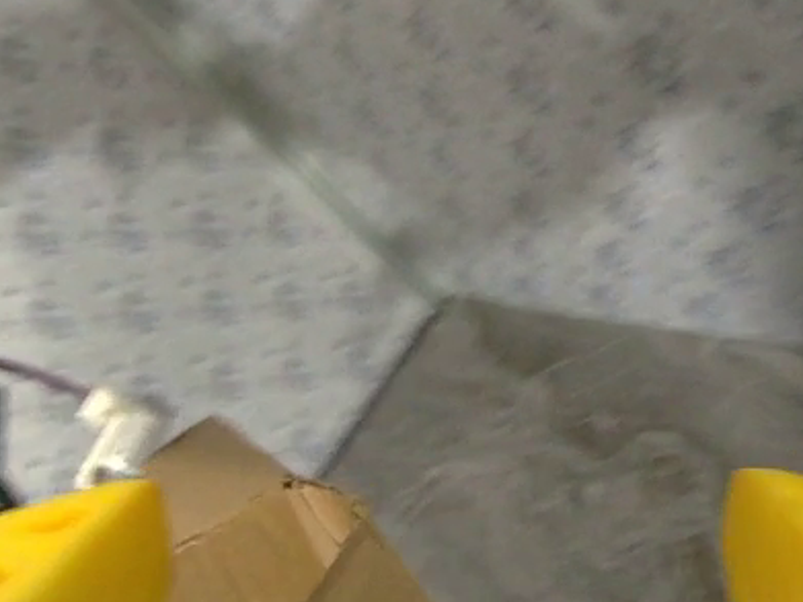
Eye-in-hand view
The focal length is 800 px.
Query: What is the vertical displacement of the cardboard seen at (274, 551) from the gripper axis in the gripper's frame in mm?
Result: Nudge it 111 millimeters down.
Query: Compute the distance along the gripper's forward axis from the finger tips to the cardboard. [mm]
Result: 93 millimeters more.
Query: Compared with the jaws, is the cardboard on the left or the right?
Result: Should be left.
